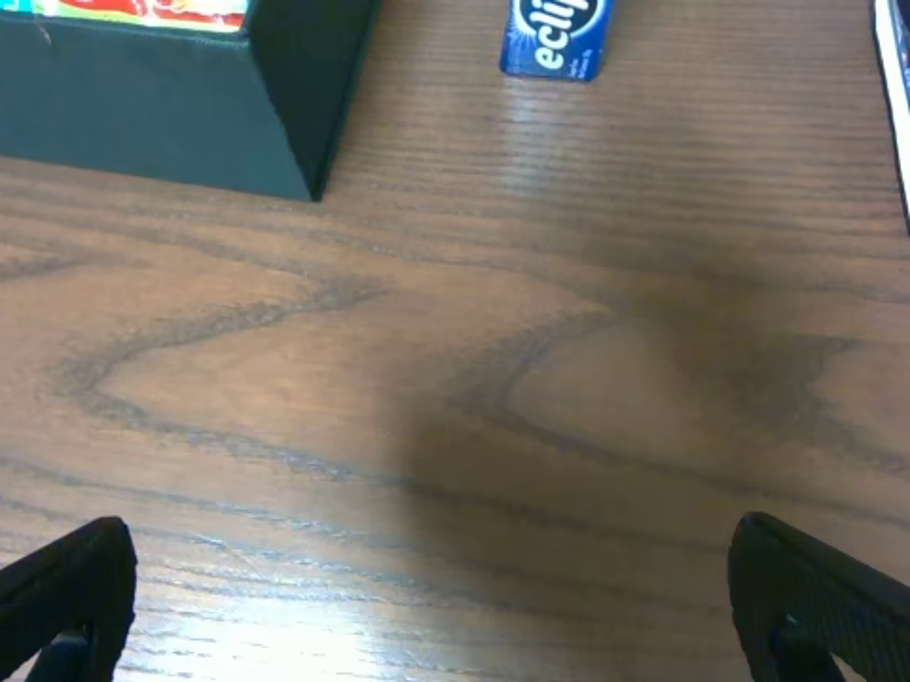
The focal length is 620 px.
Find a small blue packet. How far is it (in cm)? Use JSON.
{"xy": [556, 31], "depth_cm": 22.4}
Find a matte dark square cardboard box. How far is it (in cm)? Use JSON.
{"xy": [177, 105], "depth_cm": 19.0}
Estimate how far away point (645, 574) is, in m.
0.18
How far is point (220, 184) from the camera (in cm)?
22.9
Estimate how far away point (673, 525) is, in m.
0.18
